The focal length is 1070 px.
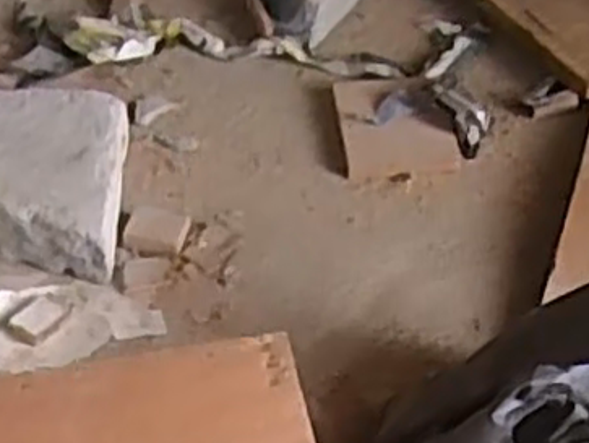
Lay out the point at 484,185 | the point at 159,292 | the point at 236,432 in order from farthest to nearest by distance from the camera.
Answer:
the point at 484,185 → the point at 159,292 → the point at 236,432

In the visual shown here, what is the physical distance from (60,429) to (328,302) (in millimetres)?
389

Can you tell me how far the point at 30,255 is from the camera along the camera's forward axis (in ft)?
3.16

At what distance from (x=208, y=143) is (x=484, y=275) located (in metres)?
0.31

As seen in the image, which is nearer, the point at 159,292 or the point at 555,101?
the point at 159,292

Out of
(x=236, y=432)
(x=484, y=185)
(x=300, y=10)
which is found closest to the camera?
(x=236, y=432)

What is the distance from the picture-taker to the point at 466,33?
121.0 centimetres

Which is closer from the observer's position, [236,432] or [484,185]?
[236,432]

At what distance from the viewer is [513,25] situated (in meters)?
1.19

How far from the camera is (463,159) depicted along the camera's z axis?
42.62 inches

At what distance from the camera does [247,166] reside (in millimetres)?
1064

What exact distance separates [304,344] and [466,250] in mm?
198

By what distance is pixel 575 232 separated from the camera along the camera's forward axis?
986 mm

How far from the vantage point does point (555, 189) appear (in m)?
1.05

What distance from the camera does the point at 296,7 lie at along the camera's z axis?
46.19 inches

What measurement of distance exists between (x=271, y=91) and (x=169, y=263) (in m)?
0.26

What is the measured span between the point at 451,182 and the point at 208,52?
1.025 ft

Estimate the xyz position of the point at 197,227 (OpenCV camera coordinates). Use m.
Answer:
(-0.091, 0.006, 1.003)

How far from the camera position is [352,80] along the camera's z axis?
1.14 m

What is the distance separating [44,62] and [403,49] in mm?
389

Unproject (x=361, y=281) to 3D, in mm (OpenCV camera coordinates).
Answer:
(61, 55, 976)

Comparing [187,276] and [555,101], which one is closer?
[187,276]

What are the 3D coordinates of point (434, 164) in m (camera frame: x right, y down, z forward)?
(0.140, -0.057, 1.074)
